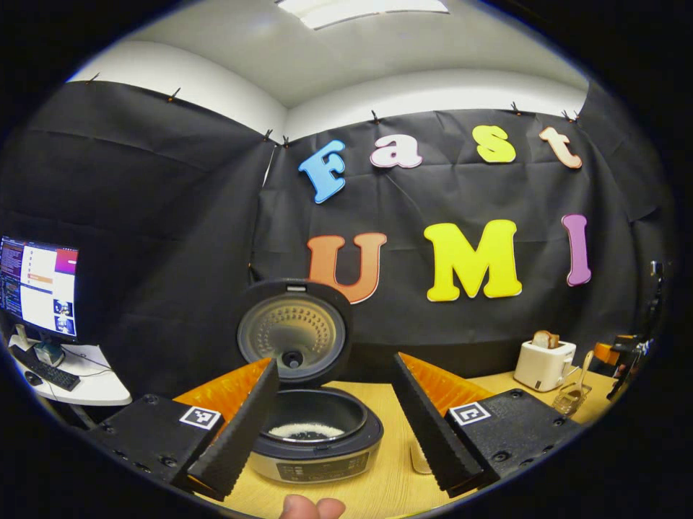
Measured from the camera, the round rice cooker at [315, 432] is 11.8 in away.
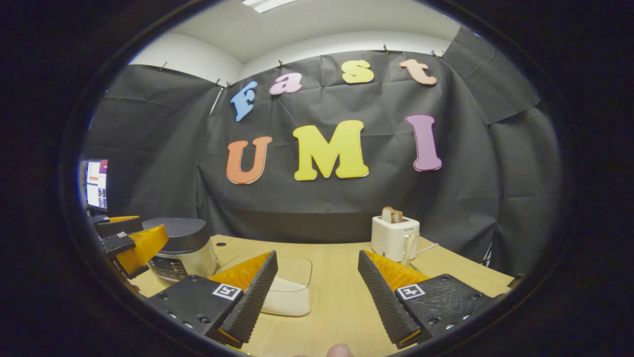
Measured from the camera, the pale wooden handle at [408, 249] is 12.8 in away.
